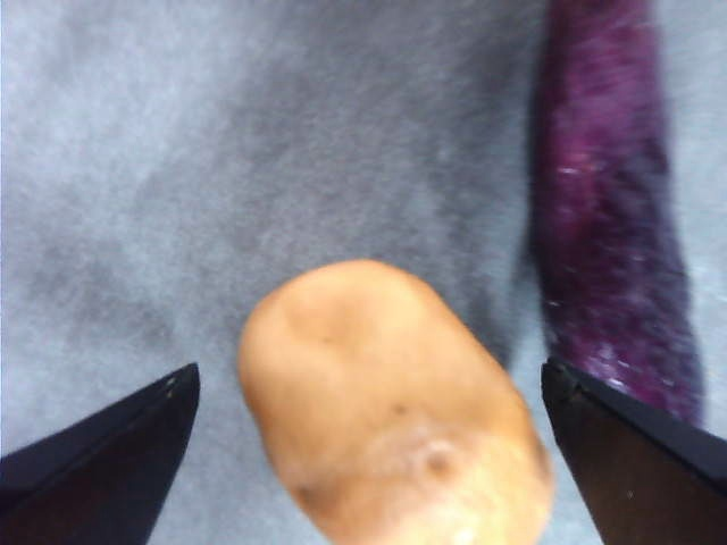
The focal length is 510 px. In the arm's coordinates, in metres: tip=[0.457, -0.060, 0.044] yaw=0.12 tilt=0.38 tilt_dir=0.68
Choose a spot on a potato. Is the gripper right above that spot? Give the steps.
Potato: at (400, 437)
Where the gripper would land: (372, 377)
Offset right in the image ≈ -0.002 m
Offset up in the image ≈ -0.003 m
Image right, in the arm's axes = (cos(yaw), sin(yaw)) = (cos(0.12), sin(0.12)) = (0.993, 0.120)
Image up, in the arm's axes = (-sin(yaw), cos(yaw)) = (-0.120, 0.993)
Move = offset right × image right + offset up × image up = -0.002 × (0.993, 0.120) + (-0.003) × (-0.120, 0.993) = (-0.002, -0.003) m
Target = tip + move = (0.457, -0.060) + (-0.002, -0.003) = (0.455, -0.063) m
Distance to move = √((-0.002)² + (-0.003)²) = 0.004 m
Lined up (within 0.02 m)? 0.004 < 0.02, so yes
